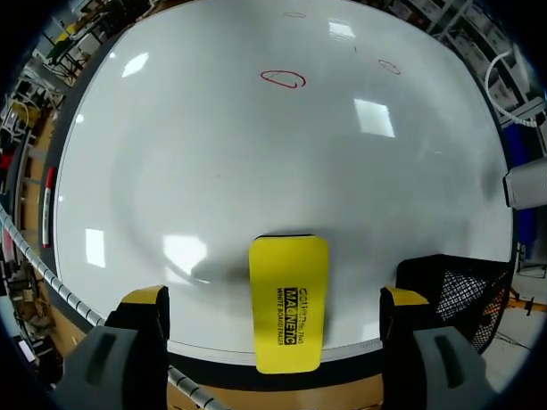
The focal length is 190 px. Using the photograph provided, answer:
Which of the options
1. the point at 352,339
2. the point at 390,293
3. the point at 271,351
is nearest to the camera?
the point at 390,293

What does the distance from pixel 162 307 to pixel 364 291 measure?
0.482 ft

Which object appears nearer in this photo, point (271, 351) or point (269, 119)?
point (271, 351)

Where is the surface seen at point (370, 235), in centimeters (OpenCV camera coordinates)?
(8.0, 2.5, 13.8)

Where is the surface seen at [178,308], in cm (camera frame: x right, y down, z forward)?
(-8.3, 8.9, 13.0)

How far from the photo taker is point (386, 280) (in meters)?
0.134

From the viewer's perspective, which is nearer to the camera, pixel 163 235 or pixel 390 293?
pixel 390 293

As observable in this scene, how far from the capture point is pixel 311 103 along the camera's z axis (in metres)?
0.150

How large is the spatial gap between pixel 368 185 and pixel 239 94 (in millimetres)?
140

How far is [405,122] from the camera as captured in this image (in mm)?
150

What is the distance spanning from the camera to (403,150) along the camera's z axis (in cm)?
14.7

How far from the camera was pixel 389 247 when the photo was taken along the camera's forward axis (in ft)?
0.450

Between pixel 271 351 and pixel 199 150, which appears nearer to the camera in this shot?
pixel 271 351

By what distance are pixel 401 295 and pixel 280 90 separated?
181 millimetres

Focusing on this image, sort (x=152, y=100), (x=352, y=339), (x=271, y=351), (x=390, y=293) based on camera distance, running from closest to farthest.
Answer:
(x=390, y=293) → (x=271, y=351) → (x=352, y=339) → (x=152, y=100)

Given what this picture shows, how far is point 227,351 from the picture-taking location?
126 mm

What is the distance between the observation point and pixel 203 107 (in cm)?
14.9

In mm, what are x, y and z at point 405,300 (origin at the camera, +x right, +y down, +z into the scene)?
(63, 45, 65)

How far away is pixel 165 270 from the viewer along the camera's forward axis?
0.133 metres

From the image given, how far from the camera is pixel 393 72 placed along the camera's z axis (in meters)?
0.159

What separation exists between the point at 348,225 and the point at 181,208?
0.133 meters

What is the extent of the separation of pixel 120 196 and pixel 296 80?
0.206 metres

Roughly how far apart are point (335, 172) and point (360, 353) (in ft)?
0.574
